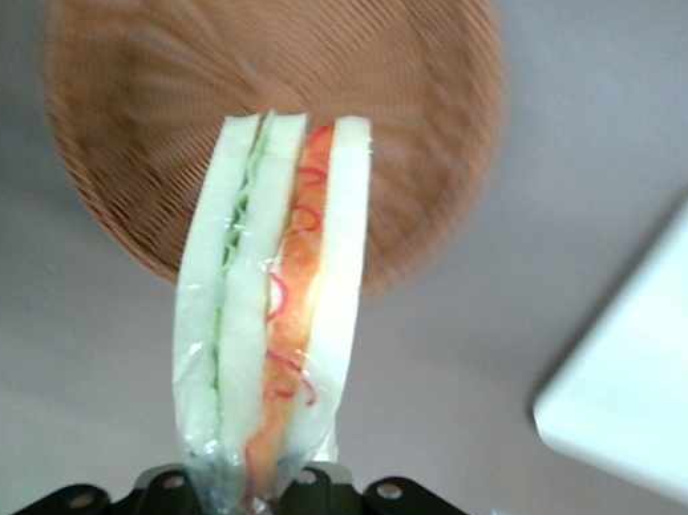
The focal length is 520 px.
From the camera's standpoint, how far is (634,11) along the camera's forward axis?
354 mm

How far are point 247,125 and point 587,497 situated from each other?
0.55 metres

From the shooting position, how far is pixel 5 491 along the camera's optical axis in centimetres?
53.9

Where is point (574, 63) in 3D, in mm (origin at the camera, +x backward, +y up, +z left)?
(-367, 137, -162)

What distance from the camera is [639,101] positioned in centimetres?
37.7

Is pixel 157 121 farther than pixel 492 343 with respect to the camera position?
No

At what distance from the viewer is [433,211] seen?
1.178ft

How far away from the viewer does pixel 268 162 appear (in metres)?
0.14

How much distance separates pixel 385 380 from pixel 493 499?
0.19m

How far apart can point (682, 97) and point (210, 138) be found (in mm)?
341

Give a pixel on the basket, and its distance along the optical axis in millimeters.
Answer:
(160, 55), 353 millimeters

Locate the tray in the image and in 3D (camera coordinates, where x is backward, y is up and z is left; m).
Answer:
[666, 401], at (-0.478, -0.132, -0.294)

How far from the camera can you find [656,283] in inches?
16.97

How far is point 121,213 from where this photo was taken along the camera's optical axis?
1.203 ft

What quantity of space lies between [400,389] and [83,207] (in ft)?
1.05

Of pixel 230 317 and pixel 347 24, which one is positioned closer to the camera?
pixel 230 317

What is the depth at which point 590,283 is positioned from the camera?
43.5cm

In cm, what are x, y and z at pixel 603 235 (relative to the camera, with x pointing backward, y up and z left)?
(-41.8, 1.7, -20.7)

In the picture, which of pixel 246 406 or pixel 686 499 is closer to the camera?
pixel 246 406
